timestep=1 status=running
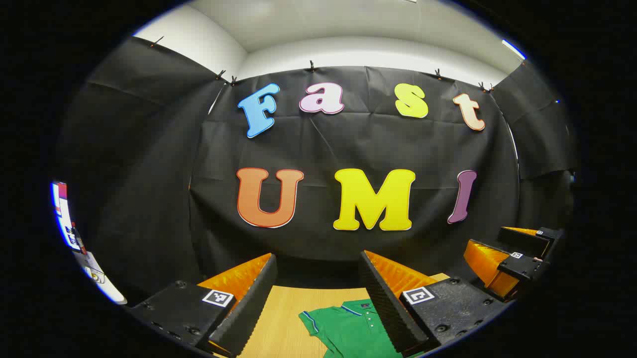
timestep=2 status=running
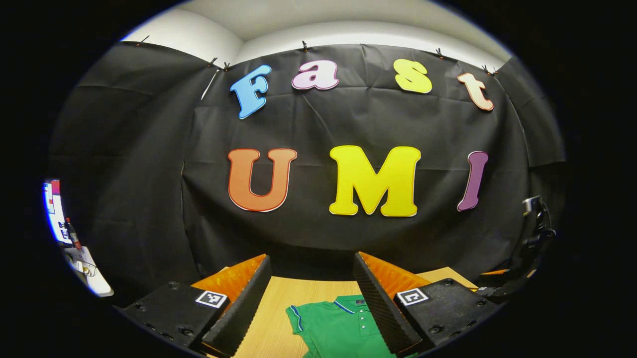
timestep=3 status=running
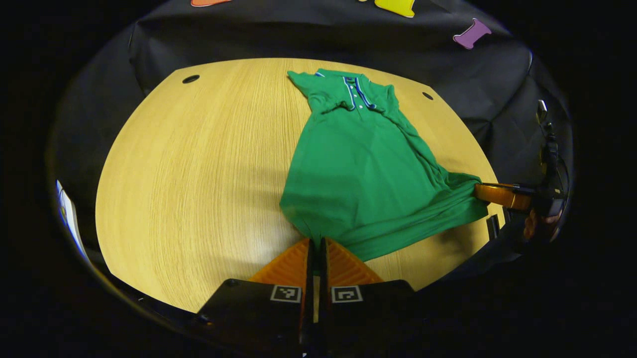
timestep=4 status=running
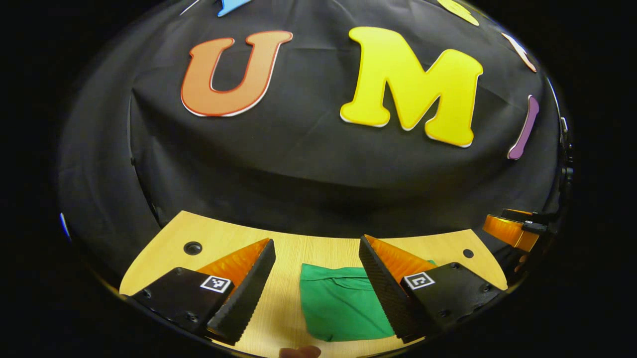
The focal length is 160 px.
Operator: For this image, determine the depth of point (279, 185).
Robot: 31.5 centimetres
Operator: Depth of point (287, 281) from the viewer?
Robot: 25.2 centimetres
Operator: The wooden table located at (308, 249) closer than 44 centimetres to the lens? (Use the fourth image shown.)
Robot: Yes
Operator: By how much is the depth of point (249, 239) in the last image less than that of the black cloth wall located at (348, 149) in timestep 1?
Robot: 26.0 centimetres
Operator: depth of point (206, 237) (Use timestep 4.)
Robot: 30.8 centimetres
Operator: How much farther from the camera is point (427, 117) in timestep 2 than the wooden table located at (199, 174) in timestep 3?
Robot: 29.8 centimetres
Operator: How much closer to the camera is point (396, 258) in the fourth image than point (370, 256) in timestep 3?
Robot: 3.7 centimetres
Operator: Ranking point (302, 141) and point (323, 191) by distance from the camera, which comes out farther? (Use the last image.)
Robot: Point (323, 191)
